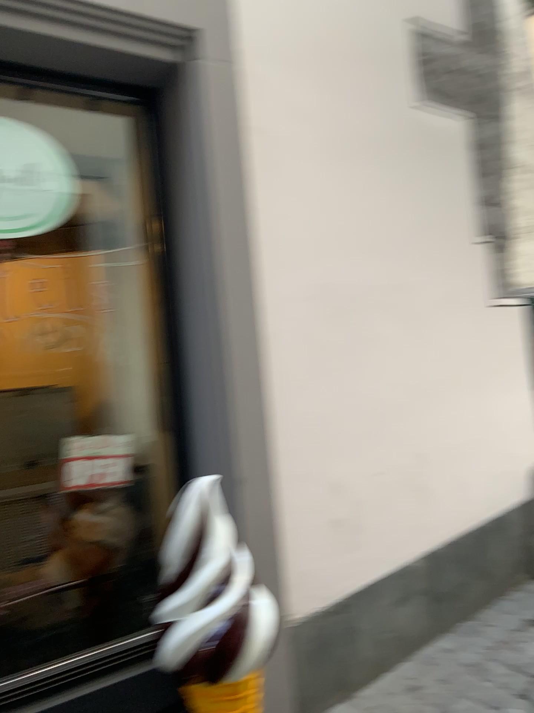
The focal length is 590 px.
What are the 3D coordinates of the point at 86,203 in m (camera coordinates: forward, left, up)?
(3.68, 1.12, 0.90)

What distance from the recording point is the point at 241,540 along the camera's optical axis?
1.84 meters

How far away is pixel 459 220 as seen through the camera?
2574 millimetres

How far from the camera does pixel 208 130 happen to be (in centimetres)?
184

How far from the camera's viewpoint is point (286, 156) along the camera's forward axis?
6.70 feet

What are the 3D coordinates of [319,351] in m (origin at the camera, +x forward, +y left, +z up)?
(2.07, -0.19, -0.01)

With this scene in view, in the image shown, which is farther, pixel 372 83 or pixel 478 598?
pixel 478 598

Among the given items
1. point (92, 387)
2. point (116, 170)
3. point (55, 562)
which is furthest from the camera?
point (92, 387)

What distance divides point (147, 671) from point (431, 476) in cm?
125

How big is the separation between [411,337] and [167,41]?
1.36m

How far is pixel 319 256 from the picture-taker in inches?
82.6

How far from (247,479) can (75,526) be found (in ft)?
5.10

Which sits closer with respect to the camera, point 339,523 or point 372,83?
point 339,523

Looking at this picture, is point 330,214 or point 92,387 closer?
point 330,214

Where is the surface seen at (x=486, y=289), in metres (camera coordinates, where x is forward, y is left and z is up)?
(2.68, -1.00, 0.27)

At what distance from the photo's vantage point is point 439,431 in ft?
7.88

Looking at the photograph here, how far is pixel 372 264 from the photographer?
88.3 inches

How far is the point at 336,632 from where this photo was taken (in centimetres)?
203

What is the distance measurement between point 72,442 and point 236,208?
92 centimetres

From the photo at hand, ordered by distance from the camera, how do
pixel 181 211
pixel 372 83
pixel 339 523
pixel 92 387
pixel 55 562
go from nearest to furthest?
pixel 181 211 < pixel 339 523 < pixel 372 83 < pixel 55 562 < pixel 92 387

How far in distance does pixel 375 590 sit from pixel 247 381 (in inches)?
36.6

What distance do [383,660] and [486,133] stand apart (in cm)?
226

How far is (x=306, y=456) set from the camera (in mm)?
2008
